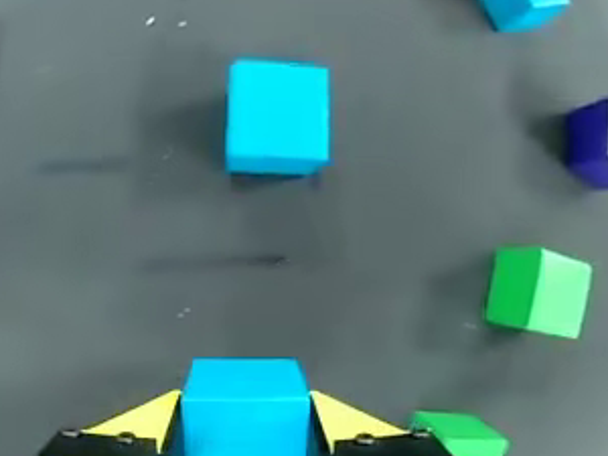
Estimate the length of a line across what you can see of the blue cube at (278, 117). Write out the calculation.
Real span ≈ 3.0 cm
Opposite edges: (227, 115), (328, 119)
Apparent span = √((328 - 227)² + (119 - 115)²) = 101 px
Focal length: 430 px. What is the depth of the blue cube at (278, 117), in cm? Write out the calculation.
Distance = focal length × real span / apparent span = 430 × 3.0 / 101 = 12.8 cm
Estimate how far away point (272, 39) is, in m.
0.154
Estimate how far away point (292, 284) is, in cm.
15.2
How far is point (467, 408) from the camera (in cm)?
15.2
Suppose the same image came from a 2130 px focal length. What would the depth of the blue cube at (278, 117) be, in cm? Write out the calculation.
Distance = focal length × real span / apparent span = 2130 × 3.0 / 101 = 63.3 cm
